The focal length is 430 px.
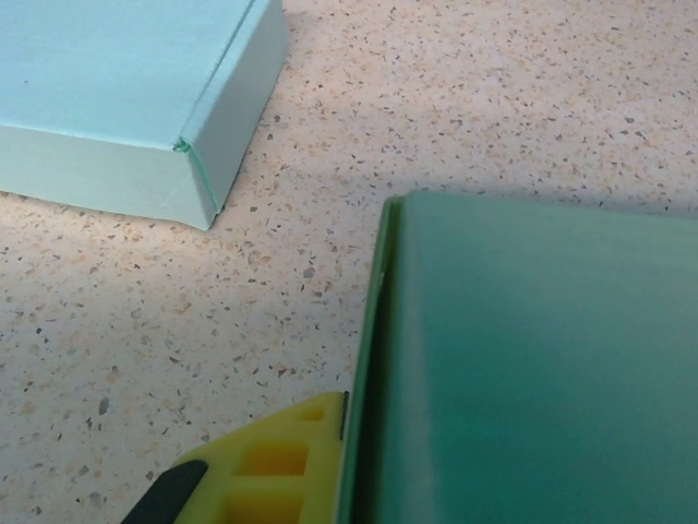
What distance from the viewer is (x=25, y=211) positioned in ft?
0.595

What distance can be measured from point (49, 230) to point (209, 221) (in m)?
0.070

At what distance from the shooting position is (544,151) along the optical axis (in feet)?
0.637

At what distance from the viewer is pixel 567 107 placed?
207mm

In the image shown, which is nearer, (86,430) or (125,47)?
(86,430)

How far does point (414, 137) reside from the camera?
0.198m

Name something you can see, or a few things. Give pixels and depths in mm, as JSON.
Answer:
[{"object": "light blue closed box", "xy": [120, 87], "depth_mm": 154}]

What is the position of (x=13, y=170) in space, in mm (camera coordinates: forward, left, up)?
(168, 134, 36)

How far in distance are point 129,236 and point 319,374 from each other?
99 mm

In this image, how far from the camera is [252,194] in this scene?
0.605 ft

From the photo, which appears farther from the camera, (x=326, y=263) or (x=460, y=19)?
(x=460, y=19)

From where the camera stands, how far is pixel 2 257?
0.171 meters

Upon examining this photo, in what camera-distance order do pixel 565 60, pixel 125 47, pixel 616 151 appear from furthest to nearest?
pixel 565 60 → pixel 616 151 → pixel 125 47

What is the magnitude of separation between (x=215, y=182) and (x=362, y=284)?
69 mm

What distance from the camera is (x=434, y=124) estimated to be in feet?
0.662

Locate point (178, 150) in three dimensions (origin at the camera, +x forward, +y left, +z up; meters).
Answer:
(0.142, 0.057, 0.037)

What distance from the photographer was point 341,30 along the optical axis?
0.234 meters

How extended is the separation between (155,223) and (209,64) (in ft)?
0.222
